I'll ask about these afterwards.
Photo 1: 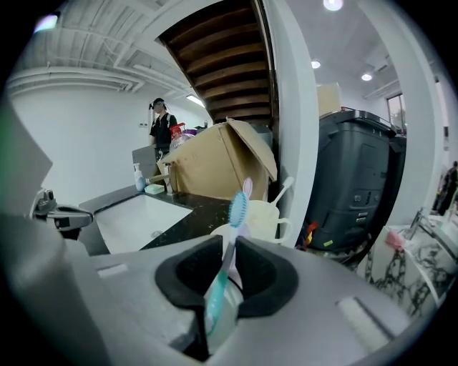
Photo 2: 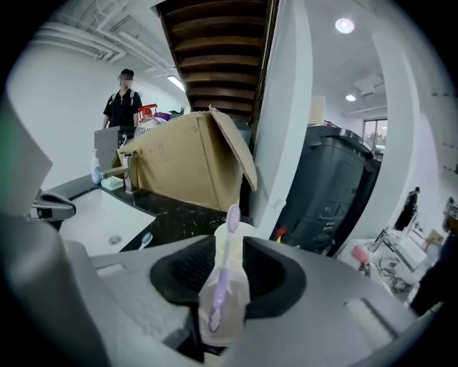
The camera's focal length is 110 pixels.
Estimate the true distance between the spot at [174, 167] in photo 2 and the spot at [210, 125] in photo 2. roughly 17.8 centimetres
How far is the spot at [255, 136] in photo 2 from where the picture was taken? Somewhere near 205.8 centimetres.
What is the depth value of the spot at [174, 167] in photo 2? Depth: 32.4 centimetres.
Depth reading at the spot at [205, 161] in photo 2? 29.1 centimetres from the camera.
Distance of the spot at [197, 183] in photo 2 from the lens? The camera is 33.6 centimetres from the spot at [197, 183] in photo 2.
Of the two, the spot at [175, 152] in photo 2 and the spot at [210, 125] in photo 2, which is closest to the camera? The spot at [210, 125] in photo 2 is the nearer one.
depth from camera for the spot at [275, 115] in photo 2 It's roughly 70.6 centimetres from the lens.
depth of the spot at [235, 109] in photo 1 Close to 189.8 centimetres.
